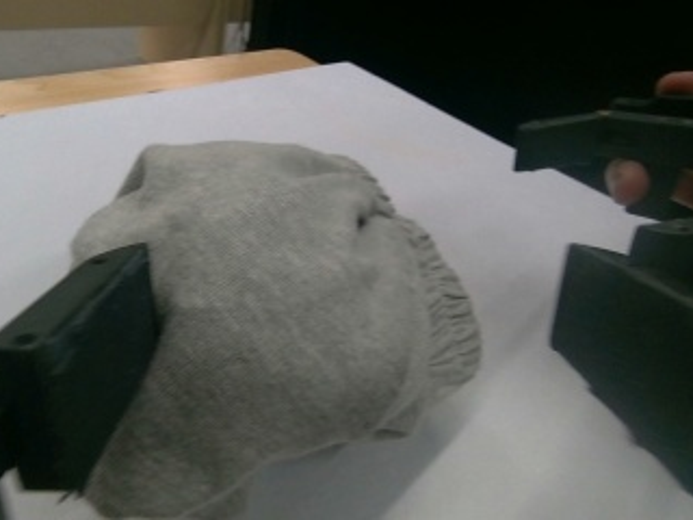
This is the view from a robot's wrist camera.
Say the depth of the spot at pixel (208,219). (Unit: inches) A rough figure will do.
4

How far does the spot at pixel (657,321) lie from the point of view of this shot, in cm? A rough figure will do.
7

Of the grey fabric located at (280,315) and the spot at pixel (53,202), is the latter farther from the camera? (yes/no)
Yes

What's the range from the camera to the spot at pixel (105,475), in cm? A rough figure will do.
8

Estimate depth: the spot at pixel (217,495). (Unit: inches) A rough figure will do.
3

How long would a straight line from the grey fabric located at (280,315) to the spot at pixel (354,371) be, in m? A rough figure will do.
0.02

